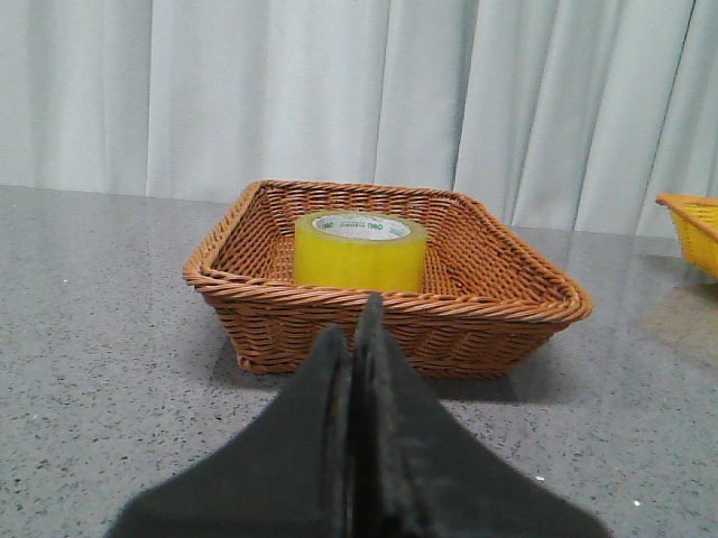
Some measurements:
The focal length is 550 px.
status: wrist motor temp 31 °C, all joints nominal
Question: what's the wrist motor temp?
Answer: The wrist motor is at 31 °C.

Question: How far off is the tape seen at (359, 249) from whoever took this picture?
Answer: 0.407 m

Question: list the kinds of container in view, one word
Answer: Baskets

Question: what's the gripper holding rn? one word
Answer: Nothing

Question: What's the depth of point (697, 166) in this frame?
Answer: 0.811 m

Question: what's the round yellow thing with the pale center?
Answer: A roll of tape

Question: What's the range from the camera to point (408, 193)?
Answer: 0.621 m

